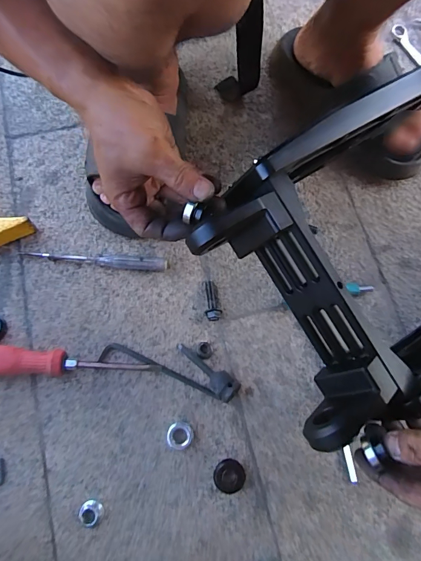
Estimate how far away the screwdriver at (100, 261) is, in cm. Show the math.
Opposite edges: (22, 255), (168, 263)
Actual size across the line of sight ≈ 16.7 cm
Size in pixels = √((168 − 22)² + (263 − 255)²) = 146 px
Focal length ≈ 390 px
Depth = focal length × actual size ÷ size in pixels = 390 × 16.7 ÷ 146 = 44.6 cm
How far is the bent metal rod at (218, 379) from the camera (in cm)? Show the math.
Opposite edges: (107, 345), (240, 388)
Actual size across the line of sight ≈ 14.6 cm
Size in pixels = √((240 − 107)² + (388 − 345)²) = 140 px
Depth = focal length × actual size ÷ size in pixels = 390 × 14.6 ÷ 140 = 40.7 cm
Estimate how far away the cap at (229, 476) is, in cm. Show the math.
Opposite edges: (229, 458), (229, 494)
Actual size across the line of sight ≈ 3.6 cm
Size in pixels = 494 − 458 = 36 px
Depth = focal length × actual size ÷ size in pixels = 390 × 3.6 ÷ 36 = 39.0 cm
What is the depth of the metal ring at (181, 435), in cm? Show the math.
Opposite edges: (180, 421), (180, 450)
Actual size across the line of sight ≈ 3.0 cm
Size in pixels = 450 − 421 = 29 px
Depth = focal length × actual size ÷ size in pixels = 390 × 3.0 ÷ 29 = 40.3 cm
